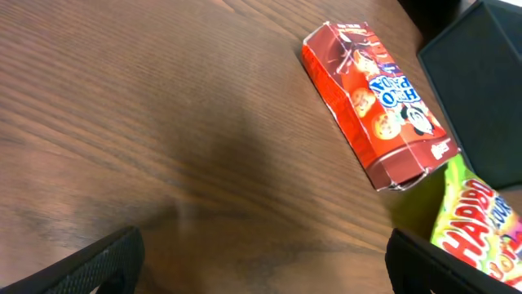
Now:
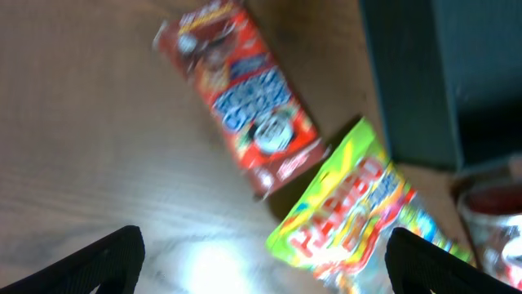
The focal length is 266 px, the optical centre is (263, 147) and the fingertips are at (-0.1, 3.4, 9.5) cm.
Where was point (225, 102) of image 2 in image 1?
[381, 82]
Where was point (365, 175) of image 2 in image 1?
[480, 190]
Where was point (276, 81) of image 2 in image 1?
[407, 85]
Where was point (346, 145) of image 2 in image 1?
[452, 164]
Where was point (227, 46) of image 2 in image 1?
[369, 51]
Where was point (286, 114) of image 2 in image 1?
[420, 110]
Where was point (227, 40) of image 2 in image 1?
[367, 48]
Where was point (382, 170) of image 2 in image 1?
[491, 191]
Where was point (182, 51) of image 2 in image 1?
[342, 41]
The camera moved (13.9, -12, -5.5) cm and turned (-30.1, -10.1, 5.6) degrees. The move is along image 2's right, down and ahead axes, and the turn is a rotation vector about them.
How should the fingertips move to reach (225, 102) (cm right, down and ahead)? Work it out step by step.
Match in image 1: (381, 82)
Lens distortion: small
Without the rotation = (381, 82) rotated by (30.1, 10.1, -5.6) degrees = (487, -157)
Disparity in x = 487 - 225 = 262 px
Pixels from centre = 487 - 263 = 224 px
Depth = (focal length · move right - pixels from centre · move ahead) / disparity = (266 · 13.9 - 224 · (-5.5)) / 262 = (3697.4 - (-1232)) / 262 = 4929.4 / 262 = 18.8 cm
Right of the camera = (x - centre x) · depth / focal length = (225 - 263) · 18.8 / 266 = -2.7 cm
Down from the camera = (y - centre y) · depth / focal length = (102 - 147) · 18.8 / 266 = -3.2 cm
Offset = (right, down, depth) - fingertips = (-2.7, -3.2, 18.8) - (-0.1, 3.4, 9.5) = (-2.6, -6.6, 9.3) cm
Would the fingertips close on that exact spot? no
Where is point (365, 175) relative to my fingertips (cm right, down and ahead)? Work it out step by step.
Match in image 1: (480, 190)
Lens distortion: small
Without the rotation = (480, 190) rotated by (30.1, 10.1, -5.6) degrees = (595, 7)
Disparity in x = 595 - 365 = 230 px
Pixels from centre = 595 - 263 = 332 px
Depth = (focal length · move right - pixels from centre · move ahead) / disparity = (266 · 13.9 - 332 · (-5.5)) / 230 = (3697.4 - (-1826)) / 230 = 5523.4 / 230 = 24.0 cm
Right of the camera = (x - centre x) · depth / focal length = (365 - 263) · 24.0 / 266 = 9.2 cm
Down from the camera = (y - centre y) · depth / focal length = (175 - 147) · 24.0 / 266 = 2.5 cm
Offset = (right, down, depth) - fingertips = (9.2, 2.5, 24.0) - (-0.1, 3.4, 9.5) = (9.3, -0.9, 14.5) cm
Would the fingertips close on that exact spot? no
